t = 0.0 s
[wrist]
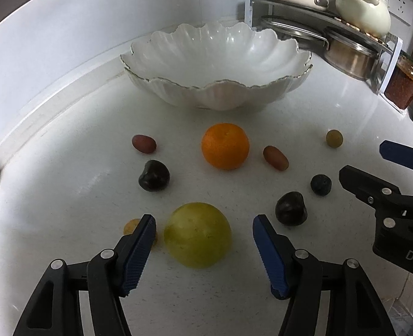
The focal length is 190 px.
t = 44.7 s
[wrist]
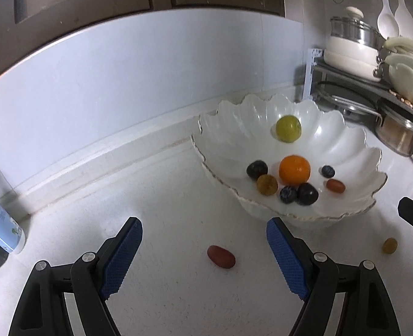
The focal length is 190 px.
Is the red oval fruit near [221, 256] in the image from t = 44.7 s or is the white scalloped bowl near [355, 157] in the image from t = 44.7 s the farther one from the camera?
white scalloped bowl
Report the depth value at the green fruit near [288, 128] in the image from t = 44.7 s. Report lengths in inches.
11.5
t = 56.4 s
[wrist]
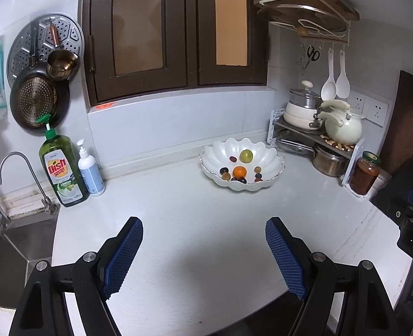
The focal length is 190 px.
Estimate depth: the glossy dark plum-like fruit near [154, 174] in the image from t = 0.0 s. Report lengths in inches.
6.2
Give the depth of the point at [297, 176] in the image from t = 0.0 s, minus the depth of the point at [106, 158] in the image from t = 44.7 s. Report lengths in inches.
-4.5
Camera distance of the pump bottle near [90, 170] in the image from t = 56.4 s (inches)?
19.0
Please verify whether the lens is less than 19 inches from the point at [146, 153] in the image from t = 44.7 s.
Yes
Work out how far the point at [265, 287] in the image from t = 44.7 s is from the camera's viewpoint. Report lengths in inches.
6.0
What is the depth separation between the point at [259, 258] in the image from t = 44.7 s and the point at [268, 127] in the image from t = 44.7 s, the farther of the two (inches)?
6.1
